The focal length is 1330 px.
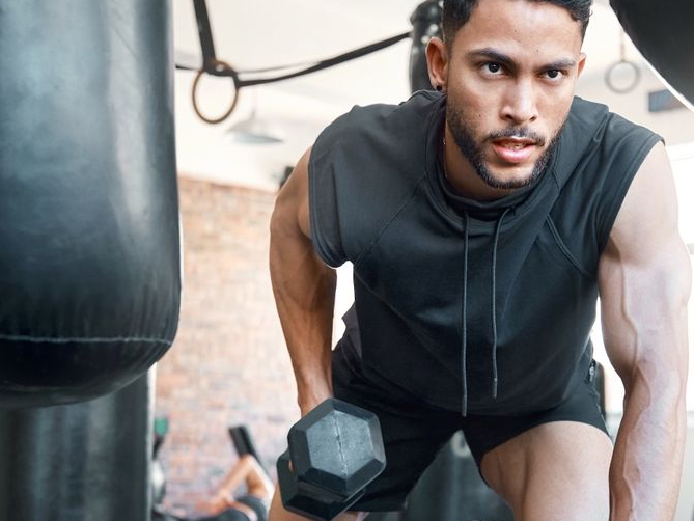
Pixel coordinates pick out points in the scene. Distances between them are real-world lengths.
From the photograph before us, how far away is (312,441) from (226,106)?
7026 mm

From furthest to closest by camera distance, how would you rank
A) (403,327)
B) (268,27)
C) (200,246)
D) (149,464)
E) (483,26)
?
(200,246) > (268,27) > (149,464) > (403,327) > (483,26)

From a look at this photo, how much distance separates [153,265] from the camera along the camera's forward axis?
1755 mm

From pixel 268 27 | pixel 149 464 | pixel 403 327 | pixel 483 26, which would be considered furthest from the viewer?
pixel 268 27

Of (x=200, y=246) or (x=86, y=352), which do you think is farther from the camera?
(x=200, y=246)

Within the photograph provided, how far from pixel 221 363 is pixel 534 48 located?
8899 mm

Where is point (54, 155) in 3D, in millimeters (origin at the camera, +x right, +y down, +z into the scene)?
(-353, -127, 1653)

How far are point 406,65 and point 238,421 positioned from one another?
141 inches

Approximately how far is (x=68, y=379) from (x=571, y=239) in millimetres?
666

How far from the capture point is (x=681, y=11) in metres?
1.59

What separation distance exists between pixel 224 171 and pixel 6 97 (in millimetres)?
8541

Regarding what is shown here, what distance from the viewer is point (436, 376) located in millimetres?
1911

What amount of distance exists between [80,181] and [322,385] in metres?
0.45

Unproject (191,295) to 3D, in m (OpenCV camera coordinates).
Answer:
(-1.16, 0.26, 10.09)

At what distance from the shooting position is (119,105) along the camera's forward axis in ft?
5.72

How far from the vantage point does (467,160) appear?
5.30ft

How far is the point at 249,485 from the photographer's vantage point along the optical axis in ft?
24.1

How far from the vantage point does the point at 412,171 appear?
5.77 feet

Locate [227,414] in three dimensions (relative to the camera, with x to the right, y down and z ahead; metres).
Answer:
(-0.91, 1.19, 10.30)

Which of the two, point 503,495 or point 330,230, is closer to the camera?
point 330,230

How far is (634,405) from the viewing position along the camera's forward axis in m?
1.63

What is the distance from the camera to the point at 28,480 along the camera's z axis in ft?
8.92

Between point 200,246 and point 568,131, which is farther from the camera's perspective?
point 200,246
